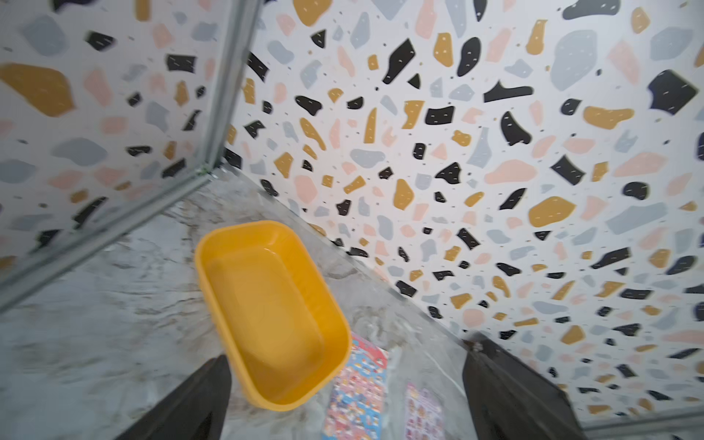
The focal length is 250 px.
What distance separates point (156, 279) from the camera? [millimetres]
333 mm

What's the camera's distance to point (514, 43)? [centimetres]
32.2 cm

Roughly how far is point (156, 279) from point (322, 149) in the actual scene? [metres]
0.321 m

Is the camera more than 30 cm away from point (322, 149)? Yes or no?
yes

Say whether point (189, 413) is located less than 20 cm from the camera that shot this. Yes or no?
yes

